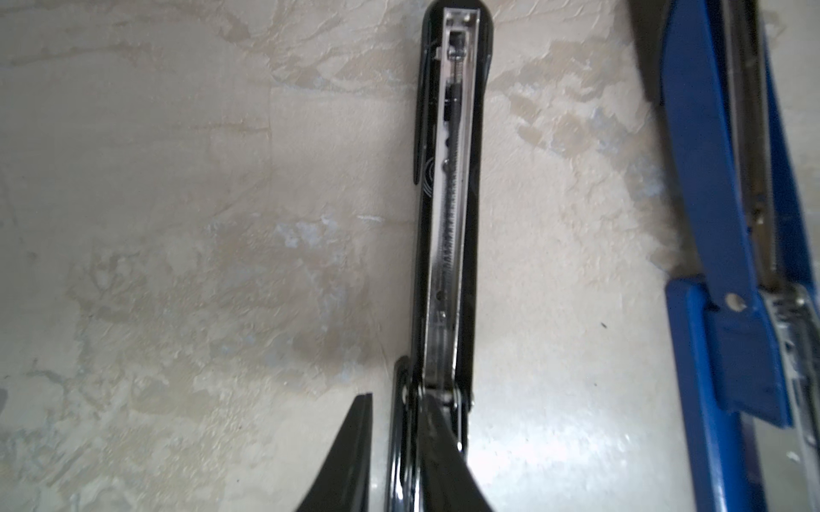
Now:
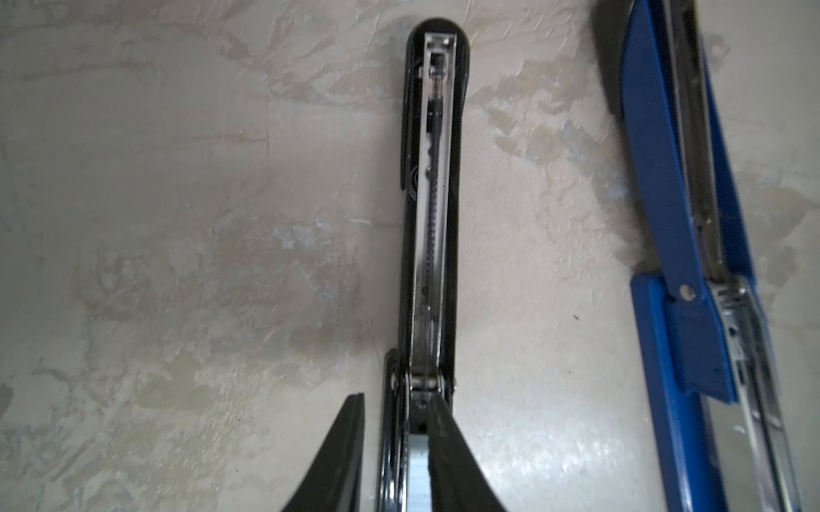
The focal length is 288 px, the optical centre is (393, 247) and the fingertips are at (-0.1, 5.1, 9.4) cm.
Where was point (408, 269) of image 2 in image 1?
[422, 271]
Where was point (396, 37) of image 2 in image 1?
[410, 16]
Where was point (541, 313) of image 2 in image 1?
[565, 320]
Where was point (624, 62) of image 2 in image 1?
[666, 41]
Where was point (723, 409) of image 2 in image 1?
[774, 432]
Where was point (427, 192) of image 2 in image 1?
[443, 187]
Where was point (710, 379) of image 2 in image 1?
[759, 398]
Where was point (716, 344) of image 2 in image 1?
[769, 361]
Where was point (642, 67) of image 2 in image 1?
[689, 46]
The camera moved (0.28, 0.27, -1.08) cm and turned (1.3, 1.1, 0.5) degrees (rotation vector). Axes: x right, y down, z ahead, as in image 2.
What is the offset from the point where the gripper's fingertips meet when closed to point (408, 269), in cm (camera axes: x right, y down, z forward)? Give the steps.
Same point in image 1: (422, 271)
Lens distortion: small
With the camera's turn undone = (422, 271) rotated by (-1.3, -1.1, -0.5) degrees = (417, 277)
Parallax in x = 417 − 408 = 9 px, too small to triangulate
Depth ≈ 12.7 cm
Right of the camera = (x − centre x) × depth ÷ focal length = (408 − 393) × 12.7 ÷ 288 = 0.7 cm
Down from the camera = (y − centre y) × depth ÷ focal length = (269 − 247) × 12.7 ÷ 288 = 1.0 cm
Offset = (right, down, depth) − fingertips = (0.7, 1.0, 12.7) − (-0.1, 5.1, 9.4) = (0.8, -4.1, 3.3) cm
Between the fingers? no
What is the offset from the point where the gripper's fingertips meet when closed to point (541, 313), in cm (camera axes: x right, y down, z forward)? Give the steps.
Same point in image 1: (565, 320)
Lens distortion: small
With the camera's turn undone = (565, 320) rotated by (-1.3, -1.1, -0.5) degrees = (559, 325)
Parallax in x = 559 − 541 = 18 px
Pixels from centre = 559 − 393 = 166 px
Depth = (focal length × move right − pixels from centre × move ahead) ÷ parallax = (288 × 0.28 − 166 × (-1.08)) ÷ 18 = (80.64 − (-179.28)) ÷ 18 = 259.92 ÷ 18 = 14.4 cm
Right of the camera ≈ 7.5 cm
Down from the camera ≈ 3.1 cm
Offset = (right, down, depth) − fingertips = (7.5, 3.1, 14.4) − (-0.1, 5.1, 9.4) = (7.6, -2.0, 5.0) cm
Between the fingers? no
